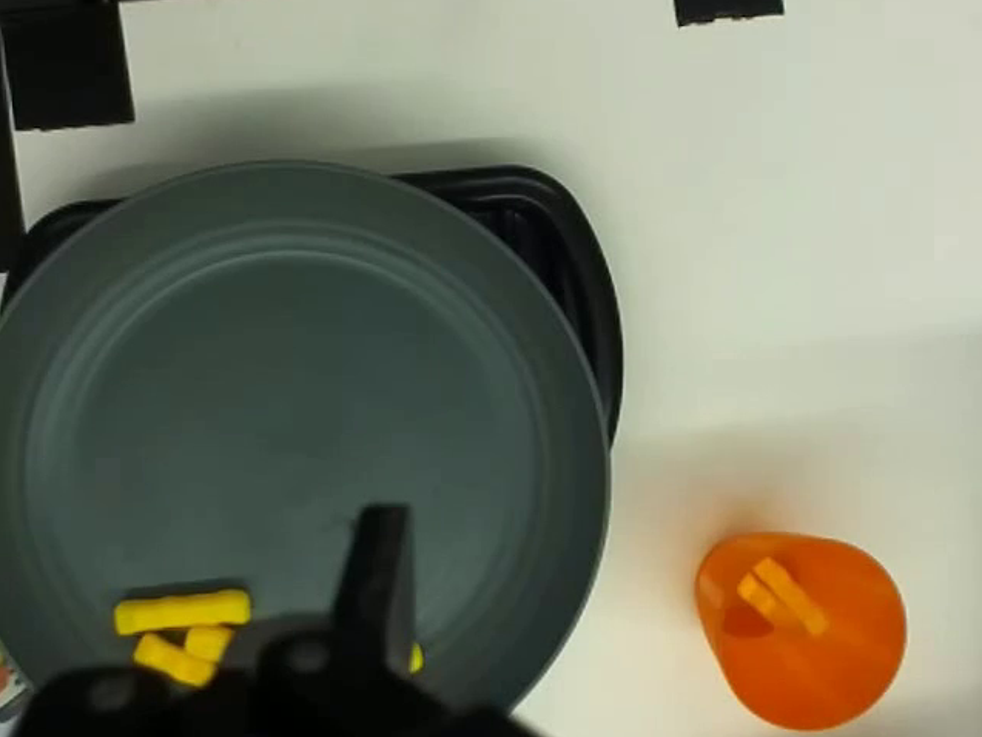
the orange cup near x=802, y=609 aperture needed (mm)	76
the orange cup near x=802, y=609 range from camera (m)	0.44
